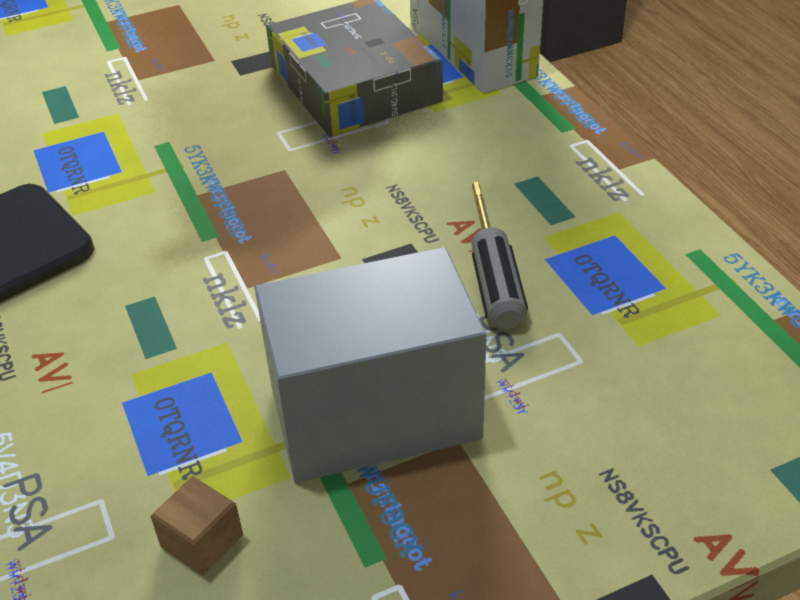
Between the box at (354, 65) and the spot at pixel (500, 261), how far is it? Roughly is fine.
Close to 17 centimetres.

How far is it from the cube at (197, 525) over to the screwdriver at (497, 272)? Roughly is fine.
It comes to 17 centimetres.

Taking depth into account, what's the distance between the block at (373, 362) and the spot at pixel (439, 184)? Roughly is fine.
Roughly 19 centimetres in a straight line.

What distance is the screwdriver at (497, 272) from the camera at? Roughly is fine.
Estimated at 46 centimetres.

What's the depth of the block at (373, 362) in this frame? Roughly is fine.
37 centimetres.

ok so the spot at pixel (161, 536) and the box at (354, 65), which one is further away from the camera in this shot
The box at (354, 65), it's more distant.

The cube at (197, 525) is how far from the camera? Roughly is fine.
It's 37 centimetres away.

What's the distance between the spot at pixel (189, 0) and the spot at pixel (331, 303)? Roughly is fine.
~37 centimetres

